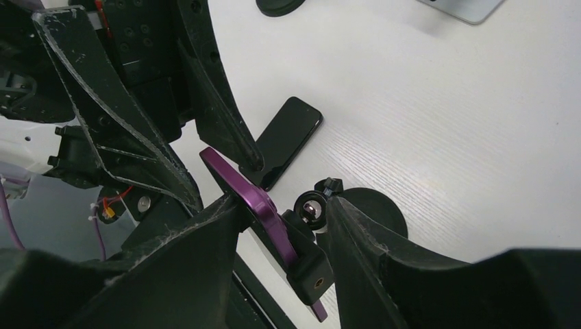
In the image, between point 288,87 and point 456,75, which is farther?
point 288,87

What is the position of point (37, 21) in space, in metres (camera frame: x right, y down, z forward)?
(-0.117, -0.066, 0.136)

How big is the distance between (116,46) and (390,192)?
323 mm

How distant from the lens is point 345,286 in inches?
4.17

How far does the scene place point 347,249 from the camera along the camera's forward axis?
0.104 m

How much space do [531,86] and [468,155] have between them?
0.108 metres

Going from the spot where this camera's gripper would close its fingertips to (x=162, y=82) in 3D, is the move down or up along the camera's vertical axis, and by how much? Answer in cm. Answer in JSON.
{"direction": "up", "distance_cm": 7.3}

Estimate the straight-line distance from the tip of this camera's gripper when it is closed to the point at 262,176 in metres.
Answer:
0.299

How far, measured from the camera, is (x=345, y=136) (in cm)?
41.8

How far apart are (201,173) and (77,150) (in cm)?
18.3

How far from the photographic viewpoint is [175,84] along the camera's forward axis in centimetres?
21.1

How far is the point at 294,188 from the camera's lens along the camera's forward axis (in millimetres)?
426

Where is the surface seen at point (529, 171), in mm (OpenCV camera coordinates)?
(265, 9, 321)

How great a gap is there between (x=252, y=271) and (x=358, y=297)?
1.163 feet

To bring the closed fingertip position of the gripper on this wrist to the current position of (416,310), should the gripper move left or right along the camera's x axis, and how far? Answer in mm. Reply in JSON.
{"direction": "right", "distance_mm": 26}

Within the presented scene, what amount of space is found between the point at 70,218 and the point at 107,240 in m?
0.139

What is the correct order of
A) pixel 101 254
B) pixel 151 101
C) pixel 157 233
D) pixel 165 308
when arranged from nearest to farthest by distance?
pixel 165 308 < pixel 151 101 < pixel 157 233 < pixel 101 254

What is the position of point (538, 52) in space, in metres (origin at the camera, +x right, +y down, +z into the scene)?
(0.300, -0.133, 0.351)

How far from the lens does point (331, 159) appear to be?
417 mm

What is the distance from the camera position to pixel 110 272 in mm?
43

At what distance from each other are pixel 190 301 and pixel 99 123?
14.4cm

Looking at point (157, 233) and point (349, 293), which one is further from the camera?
point (157, 233)

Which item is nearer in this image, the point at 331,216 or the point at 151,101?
the point at 331,216

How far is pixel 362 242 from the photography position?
0.085 metres

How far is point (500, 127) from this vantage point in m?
0.344

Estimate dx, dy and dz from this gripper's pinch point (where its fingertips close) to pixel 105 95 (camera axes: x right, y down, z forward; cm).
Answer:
(-9.3, -5.3, 0.3)

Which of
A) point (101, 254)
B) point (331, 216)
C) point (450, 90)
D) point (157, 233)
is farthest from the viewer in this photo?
point (101, 254)
